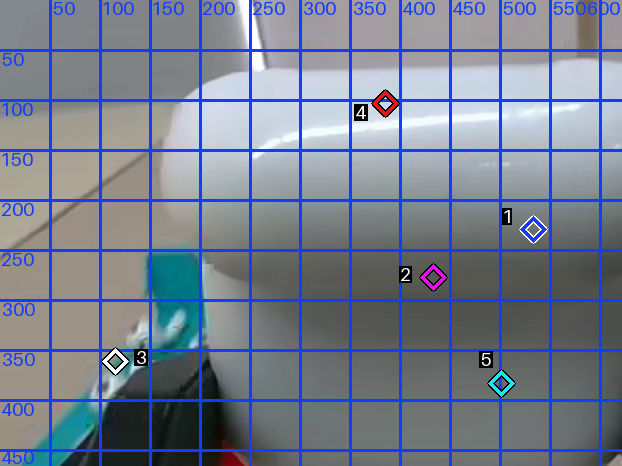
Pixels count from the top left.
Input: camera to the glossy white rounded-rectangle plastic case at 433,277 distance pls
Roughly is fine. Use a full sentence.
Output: The glossy white rounded-rectangle plastic case at 433,277 sits 3 inches from the camera.
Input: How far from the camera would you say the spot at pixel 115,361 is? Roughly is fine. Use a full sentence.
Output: The distance between the lens and the spot at pixel 115,361 is 12 inches.
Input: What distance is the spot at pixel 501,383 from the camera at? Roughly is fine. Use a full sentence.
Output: The distance from the camera to the spot at pixel 501,383 comes out to 3 inches.
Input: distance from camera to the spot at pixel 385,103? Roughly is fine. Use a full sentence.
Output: In this image, the depth of the spot at pixel 385,103 is roughly 3 inches.
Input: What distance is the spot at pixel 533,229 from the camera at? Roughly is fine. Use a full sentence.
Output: The distance between the lens and the spot at pixel 533,229 is 3 inches.
